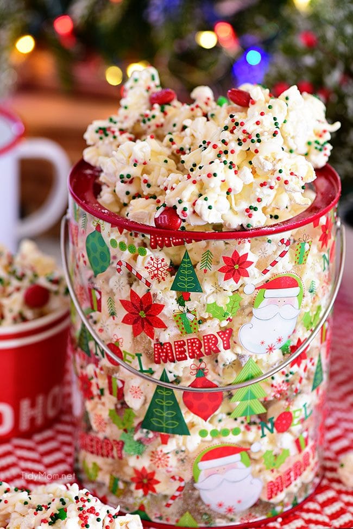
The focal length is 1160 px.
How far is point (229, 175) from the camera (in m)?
0.592
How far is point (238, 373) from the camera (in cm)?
62.5
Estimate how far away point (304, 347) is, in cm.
63.7
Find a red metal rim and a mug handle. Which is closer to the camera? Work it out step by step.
Red metal rim: at (311, 214), depth ~ 61.9 cm
Mug handle: at (55, 191), depth ~ 97.5 cm
Comparison: 61.9 < 97.5
Closer: red metal rim
